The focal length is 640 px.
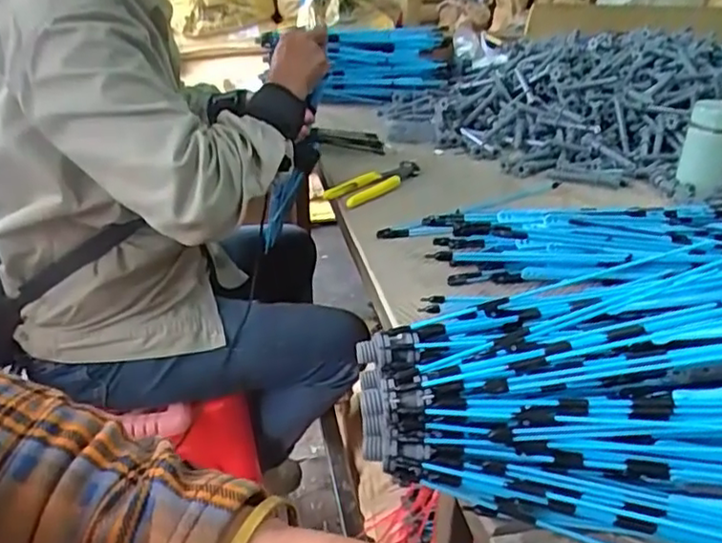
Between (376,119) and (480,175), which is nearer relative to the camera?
(480,175)

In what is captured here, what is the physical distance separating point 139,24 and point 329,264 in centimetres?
171.1

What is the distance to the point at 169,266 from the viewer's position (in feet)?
2.837

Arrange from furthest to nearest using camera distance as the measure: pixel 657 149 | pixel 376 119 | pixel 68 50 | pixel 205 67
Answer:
pixel 205 67, pixel 376 119, pixel 657 149, pixel 68 50

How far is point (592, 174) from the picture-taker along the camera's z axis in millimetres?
859

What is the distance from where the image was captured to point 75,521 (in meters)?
0.238

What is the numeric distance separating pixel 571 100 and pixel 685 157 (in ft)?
0.719

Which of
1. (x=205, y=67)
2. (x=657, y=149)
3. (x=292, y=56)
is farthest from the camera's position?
(x=205, y=67)

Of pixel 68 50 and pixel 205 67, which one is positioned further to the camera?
pixel 205 67

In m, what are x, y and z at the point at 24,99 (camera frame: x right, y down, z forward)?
(-0.345, -0.176, 0.654)

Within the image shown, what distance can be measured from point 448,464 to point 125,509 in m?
0.174

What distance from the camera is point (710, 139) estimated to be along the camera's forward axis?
78.8cm

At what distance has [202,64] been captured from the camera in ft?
6.985

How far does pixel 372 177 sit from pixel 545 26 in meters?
0.783

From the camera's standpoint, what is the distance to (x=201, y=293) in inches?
35.42

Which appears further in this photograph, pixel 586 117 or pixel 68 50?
pixel 586 117

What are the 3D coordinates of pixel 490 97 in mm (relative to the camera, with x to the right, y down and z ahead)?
(215, -288, 1060)

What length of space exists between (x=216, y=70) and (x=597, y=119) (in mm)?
1548

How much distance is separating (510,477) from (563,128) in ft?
2.380

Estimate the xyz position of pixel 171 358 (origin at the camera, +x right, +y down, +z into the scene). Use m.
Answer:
(-0.250, 0.115, 0.840)

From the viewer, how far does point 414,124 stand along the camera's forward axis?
1.073 metres

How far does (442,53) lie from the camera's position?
128.3cm

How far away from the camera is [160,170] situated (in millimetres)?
646
